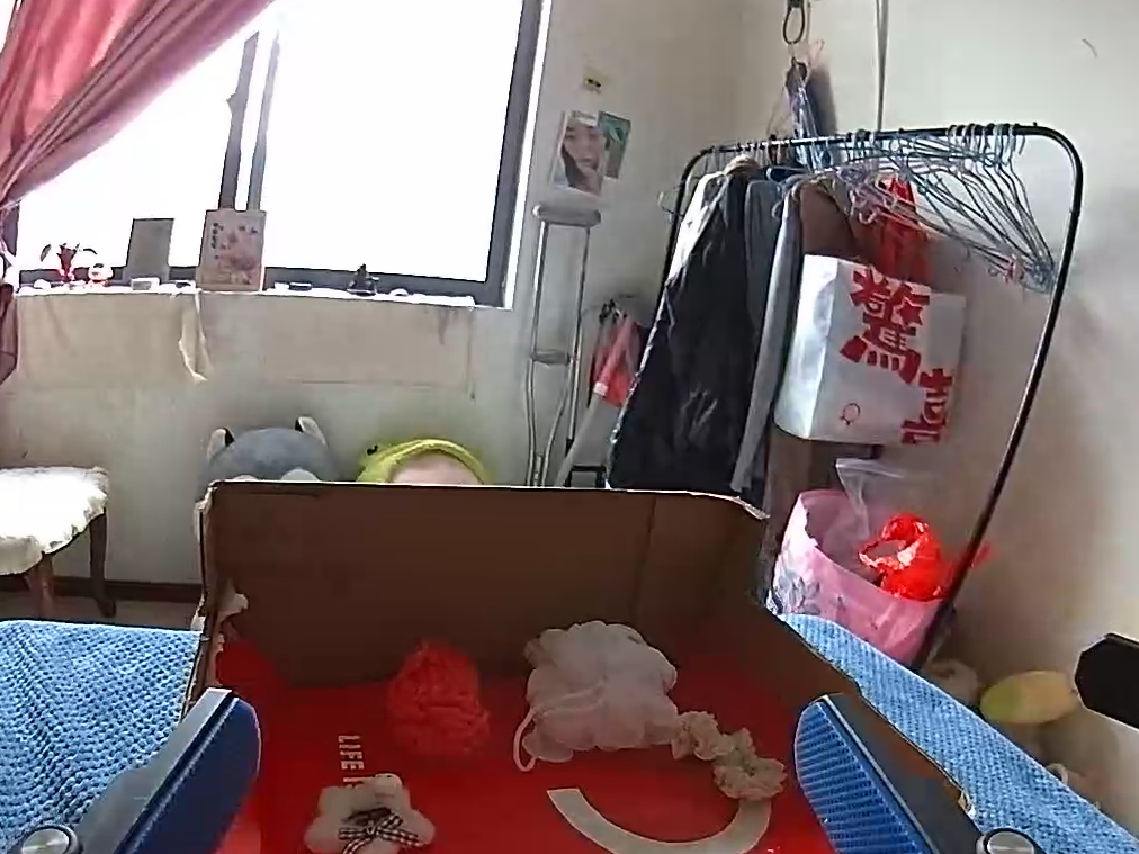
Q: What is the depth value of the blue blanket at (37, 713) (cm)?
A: approximately 33.2 cm
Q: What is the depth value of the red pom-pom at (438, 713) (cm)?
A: approximately 36.2 cm
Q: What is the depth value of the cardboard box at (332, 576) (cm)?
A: approximately 41.4 cm
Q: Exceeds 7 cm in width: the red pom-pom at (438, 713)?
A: no
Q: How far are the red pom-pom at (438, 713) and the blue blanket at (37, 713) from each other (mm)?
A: approximately 250 mm
